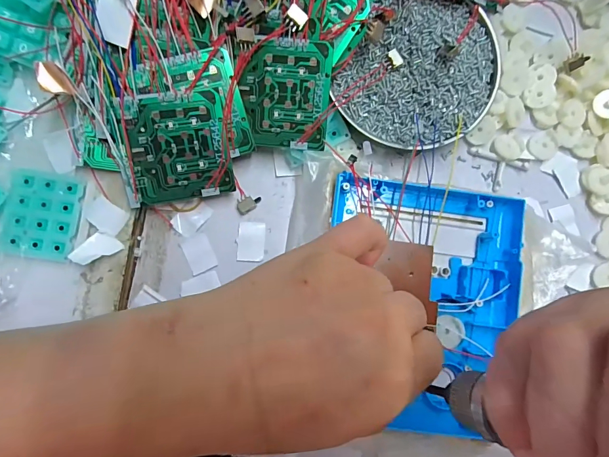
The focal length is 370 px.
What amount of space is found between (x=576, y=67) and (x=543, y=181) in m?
0.092

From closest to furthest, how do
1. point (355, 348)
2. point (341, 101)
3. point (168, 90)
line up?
point (355, 348), point (168, 90), point (341, 101)

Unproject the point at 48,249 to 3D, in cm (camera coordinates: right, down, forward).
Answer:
(-17.7, 1.5, 25.6)

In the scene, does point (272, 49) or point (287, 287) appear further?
point (272, 49)

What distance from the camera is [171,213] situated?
0.920 feet

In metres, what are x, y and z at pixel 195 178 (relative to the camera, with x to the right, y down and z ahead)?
(-0.077, -0.035, 0.263)

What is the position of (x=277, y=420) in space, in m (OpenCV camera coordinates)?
(-0.009, 0.066, 0.127)

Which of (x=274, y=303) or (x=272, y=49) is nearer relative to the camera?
(x=274, y=303)

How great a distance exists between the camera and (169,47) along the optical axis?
24.0 centimetres

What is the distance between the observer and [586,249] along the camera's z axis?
10.93 inches

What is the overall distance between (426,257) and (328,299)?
0.426 feet

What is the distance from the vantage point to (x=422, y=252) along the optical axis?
0.253 m

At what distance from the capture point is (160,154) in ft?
0.829

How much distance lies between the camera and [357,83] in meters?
0.283

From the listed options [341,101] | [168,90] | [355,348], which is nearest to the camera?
[355,348]

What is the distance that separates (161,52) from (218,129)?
5.8 centimetres

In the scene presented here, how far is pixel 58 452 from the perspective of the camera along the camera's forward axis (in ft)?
0.404

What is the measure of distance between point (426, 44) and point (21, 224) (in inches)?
12.54

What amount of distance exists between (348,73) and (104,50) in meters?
0.167

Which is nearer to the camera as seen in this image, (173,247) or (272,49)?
(272,49)

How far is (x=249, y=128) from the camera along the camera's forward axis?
0.870 ft

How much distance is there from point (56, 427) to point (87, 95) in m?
0.196

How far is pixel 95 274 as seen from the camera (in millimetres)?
262
